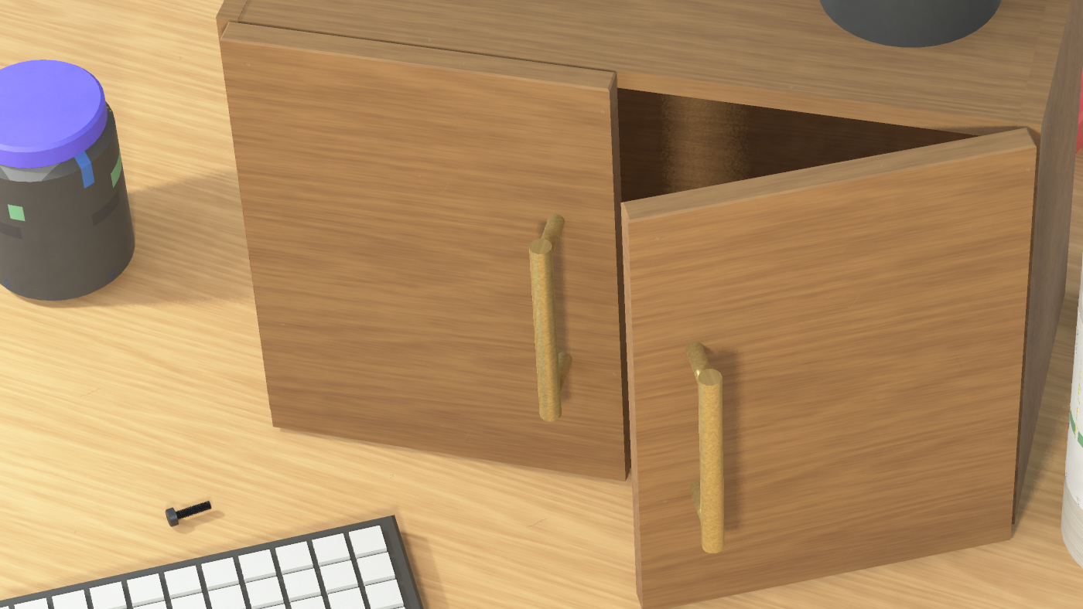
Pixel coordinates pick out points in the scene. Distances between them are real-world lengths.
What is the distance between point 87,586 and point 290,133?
10.09 inches

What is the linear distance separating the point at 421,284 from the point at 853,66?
0.257 m

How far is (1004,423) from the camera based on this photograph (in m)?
1.779

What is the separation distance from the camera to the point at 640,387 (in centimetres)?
170.6

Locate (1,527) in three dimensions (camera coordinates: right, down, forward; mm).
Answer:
(-278, 115, 1882)

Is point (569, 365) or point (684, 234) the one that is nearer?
point (684, 234)

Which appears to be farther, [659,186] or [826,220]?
[659,186]

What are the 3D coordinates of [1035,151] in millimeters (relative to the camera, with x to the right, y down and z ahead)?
(224, -69, 1658)

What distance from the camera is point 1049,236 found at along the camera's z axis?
71.08 inches

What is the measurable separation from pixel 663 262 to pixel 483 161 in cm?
13.5

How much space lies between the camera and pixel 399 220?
1.790 m

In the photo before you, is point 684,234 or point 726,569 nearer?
point 684,234

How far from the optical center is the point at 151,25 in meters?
2.168

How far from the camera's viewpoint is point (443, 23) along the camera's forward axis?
173.6 centimetres

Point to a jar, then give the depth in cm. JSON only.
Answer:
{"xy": [59, 184], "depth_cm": 193.6}

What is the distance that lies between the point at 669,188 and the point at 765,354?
0.296m

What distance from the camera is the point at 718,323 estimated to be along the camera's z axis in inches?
66.46

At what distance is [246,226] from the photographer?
1820 millimetres
